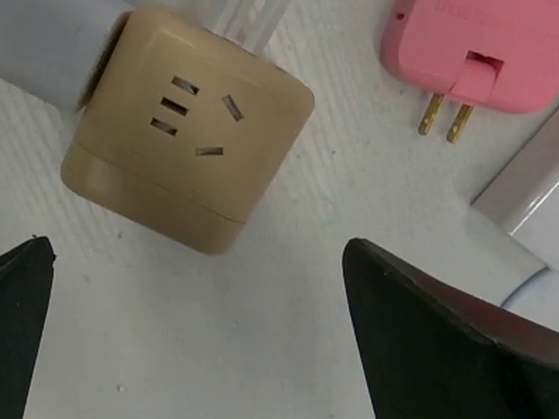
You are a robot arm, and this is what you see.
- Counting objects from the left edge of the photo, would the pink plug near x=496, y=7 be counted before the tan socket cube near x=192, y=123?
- No
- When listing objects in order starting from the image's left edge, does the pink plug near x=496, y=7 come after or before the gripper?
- After
